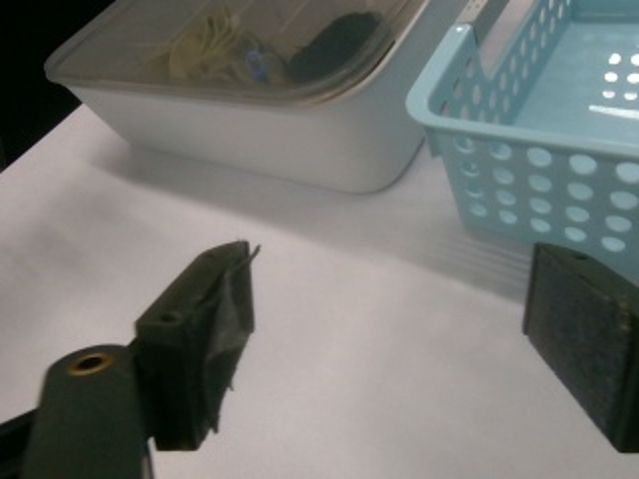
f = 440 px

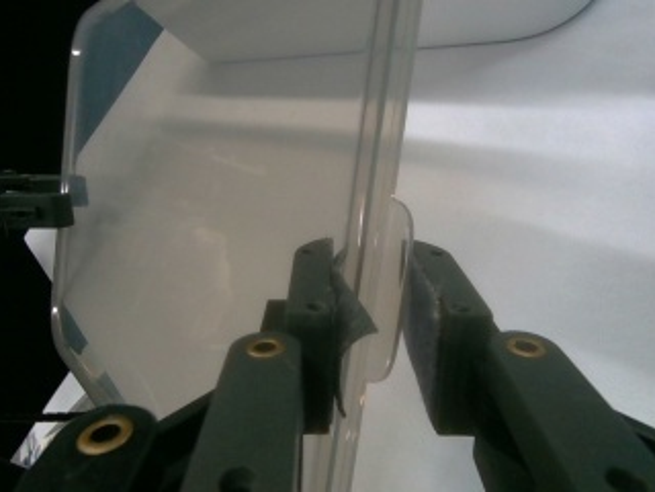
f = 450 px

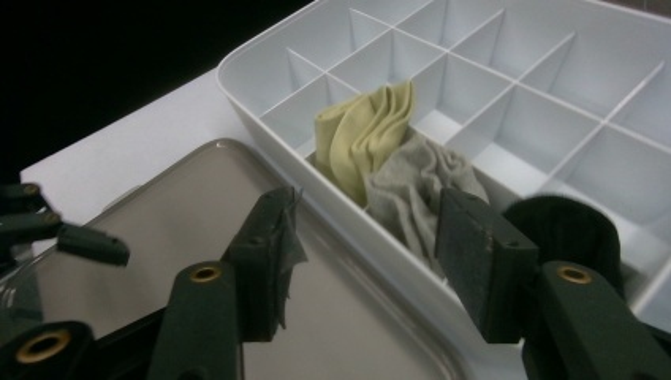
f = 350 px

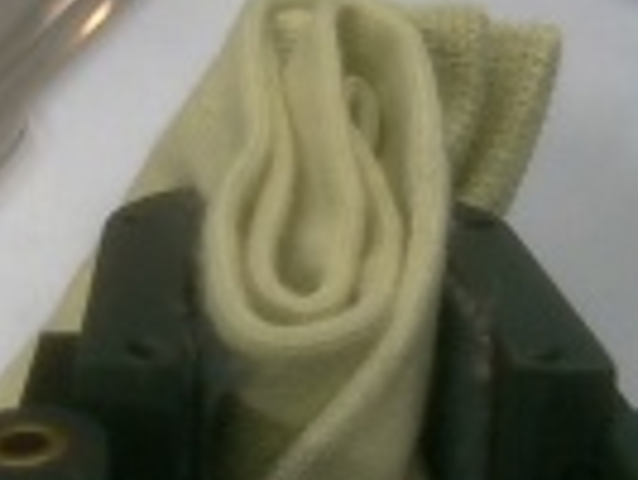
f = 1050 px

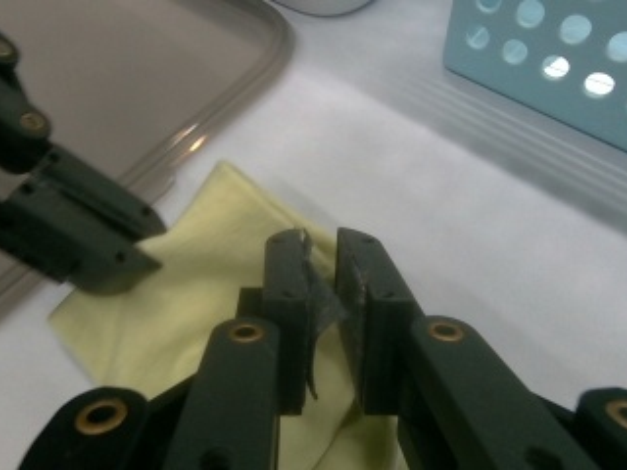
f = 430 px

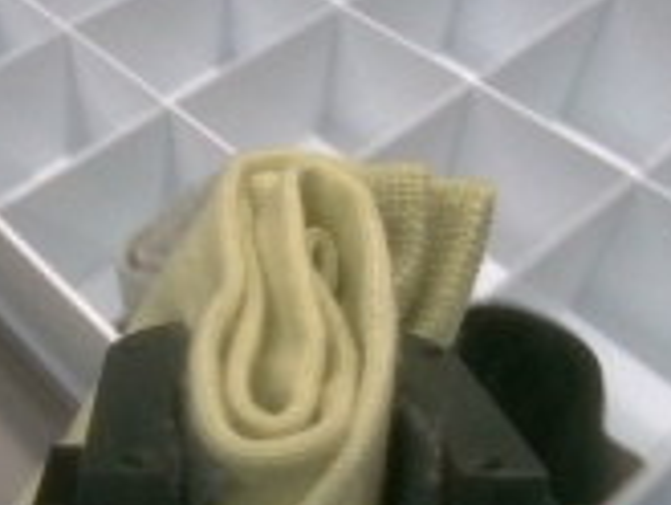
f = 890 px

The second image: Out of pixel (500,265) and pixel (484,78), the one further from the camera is pixel (484,78).
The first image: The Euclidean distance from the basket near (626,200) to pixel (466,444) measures 11.3 cm.
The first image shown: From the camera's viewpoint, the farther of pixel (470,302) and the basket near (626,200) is pixel (470,302).
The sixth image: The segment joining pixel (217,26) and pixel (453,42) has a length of 10.2 cm.
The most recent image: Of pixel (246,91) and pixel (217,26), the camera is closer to pixel (246,91).
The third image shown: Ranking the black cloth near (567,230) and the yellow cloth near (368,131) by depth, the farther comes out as the yellow cloth.
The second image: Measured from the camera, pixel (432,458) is 13.9 cm away.
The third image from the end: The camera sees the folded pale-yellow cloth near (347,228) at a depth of 8.9 cm.
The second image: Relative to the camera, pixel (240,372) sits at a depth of 6.4 cm.
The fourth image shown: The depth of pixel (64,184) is 18.5 cm.
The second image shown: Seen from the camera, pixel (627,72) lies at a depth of 15.2 cm.
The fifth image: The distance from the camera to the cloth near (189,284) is 10.4 cm.
